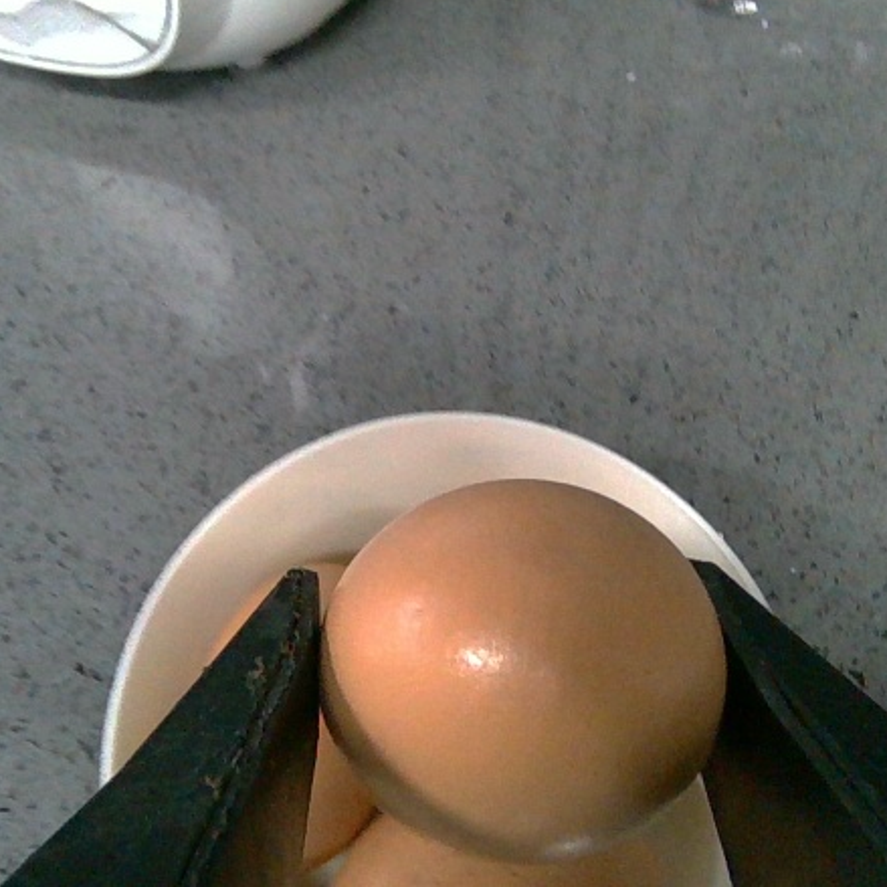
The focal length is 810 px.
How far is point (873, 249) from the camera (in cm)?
24.8
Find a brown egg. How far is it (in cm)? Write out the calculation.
Position in the image: (526, 659)
Endpoints: (324, 670), (724, 670)
Apparent size = 724 - 324 = 400 px
True size ≈ 4.1 cm
Depth = focal length * true size / apparent size = 810 * 4.1 / 400 = 8.3 cm
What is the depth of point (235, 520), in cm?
15.6
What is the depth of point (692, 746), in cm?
7.8
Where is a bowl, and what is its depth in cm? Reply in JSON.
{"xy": [310, 508], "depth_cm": 16.4}
